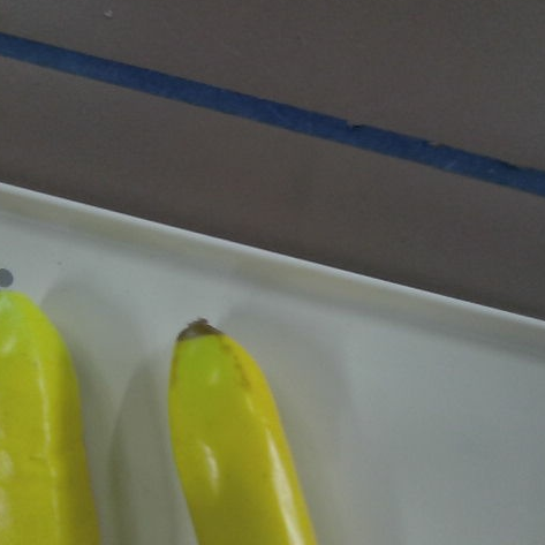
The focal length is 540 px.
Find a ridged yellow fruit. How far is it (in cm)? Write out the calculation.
Location: (231, 446)
Endpoints: (174, 456), (280, 425)
Span in pixels = √((280 − 174)² + (456 − 425)²) = 110 px
Actual span ≈ 3.4 cm
Depth = focal length × actual span ÷ span in pixels = 540 × 3.4 ÷ 110 = 16.7 cm
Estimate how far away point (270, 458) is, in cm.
15.8
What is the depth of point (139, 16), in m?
0.22
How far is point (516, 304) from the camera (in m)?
0.20
